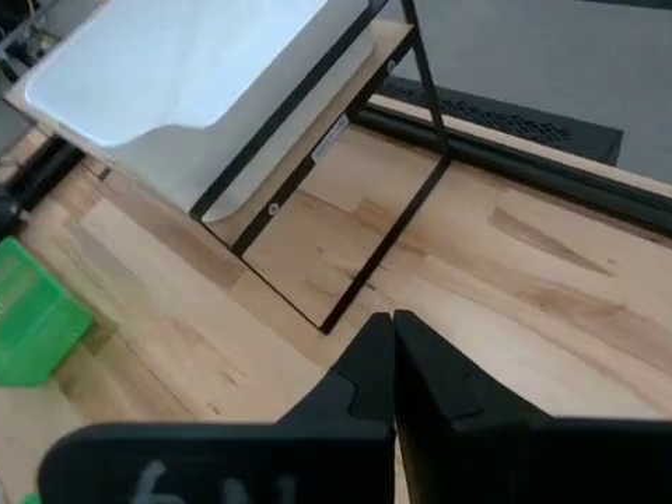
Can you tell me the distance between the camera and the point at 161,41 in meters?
0.323

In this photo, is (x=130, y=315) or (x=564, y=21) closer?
(x=130, y=315)

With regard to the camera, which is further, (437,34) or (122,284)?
(437,34)

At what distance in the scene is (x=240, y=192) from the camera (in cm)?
27.4

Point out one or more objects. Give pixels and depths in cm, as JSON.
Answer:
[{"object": "shelf", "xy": [374, 63], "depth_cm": 30.4}]

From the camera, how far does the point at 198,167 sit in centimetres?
24.8

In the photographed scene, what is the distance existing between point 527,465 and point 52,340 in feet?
1.694

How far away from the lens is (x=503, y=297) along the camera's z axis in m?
0.350

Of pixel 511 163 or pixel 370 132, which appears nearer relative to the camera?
pixel 511 163

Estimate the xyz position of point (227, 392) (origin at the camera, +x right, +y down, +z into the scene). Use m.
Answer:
(-0.093, 0.121, 0.390)

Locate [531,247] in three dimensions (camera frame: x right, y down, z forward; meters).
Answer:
(0.157, -0.004, 0.362)

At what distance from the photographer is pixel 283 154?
11.33 inches

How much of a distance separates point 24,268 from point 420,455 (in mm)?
596

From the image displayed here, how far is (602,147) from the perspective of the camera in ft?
2.235

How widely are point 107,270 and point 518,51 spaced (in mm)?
1621

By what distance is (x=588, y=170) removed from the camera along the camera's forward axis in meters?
0.369

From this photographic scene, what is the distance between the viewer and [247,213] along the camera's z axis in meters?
0.276

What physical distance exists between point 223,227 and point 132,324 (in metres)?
0.255
